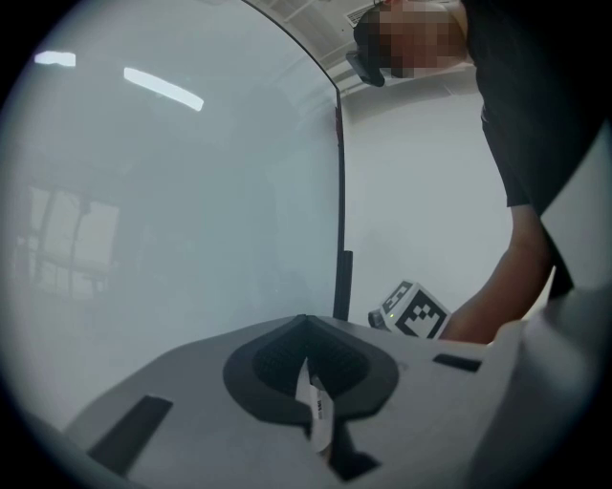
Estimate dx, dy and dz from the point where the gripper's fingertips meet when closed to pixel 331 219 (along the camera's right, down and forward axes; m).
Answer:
(0.038, -0.099, 0.152)

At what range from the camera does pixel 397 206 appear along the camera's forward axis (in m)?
0.897

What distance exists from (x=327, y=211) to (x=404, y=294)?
0.179 meters

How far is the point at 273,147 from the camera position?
0.162m

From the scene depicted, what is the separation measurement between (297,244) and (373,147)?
1.407 meters

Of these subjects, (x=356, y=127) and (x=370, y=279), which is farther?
(x=356, y=127)

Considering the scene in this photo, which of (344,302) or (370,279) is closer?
(344,302)

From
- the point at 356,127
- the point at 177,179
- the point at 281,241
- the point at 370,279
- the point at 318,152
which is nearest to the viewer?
the point at 177,179

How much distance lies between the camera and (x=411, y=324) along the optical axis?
12.8cm

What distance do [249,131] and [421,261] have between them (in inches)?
39.62

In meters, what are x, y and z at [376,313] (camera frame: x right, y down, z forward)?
(0.105, 0.105, 0.191)

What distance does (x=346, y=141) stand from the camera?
3.946 feet

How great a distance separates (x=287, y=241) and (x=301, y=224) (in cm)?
3.6

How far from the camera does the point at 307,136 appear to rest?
0.719 feet

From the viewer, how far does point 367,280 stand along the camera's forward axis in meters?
0.924

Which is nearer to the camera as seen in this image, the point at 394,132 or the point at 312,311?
the point at 312,311

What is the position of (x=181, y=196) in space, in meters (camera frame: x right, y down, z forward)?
(-0.099, -0.038, 0.090)

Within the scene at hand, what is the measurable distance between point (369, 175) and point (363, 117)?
83.3 cm

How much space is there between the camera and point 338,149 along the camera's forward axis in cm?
30.9

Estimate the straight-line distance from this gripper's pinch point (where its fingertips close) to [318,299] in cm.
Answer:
11.9

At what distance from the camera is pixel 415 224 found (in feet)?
2.631

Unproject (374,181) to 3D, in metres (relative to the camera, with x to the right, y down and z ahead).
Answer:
(0.545, -0.497, 1.041)

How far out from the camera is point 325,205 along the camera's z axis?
24.9cm

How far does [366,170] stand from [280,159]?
1.195 m

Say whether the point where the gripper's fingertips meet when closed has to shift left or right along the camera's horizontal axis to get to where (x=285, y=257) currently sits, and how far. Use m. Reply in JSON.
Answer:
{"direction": "left", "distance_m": 0.033}

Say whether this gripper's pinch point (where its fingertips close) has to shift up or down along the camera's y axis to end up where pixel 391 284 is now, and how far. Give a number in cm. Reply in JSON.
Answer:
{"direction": "down", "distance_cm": 20.4}

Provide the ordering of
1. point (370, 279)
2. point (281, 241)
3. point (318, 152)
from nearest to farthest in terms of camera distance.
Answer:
point (281, 241) < point (318, 152) < point (370, 279)
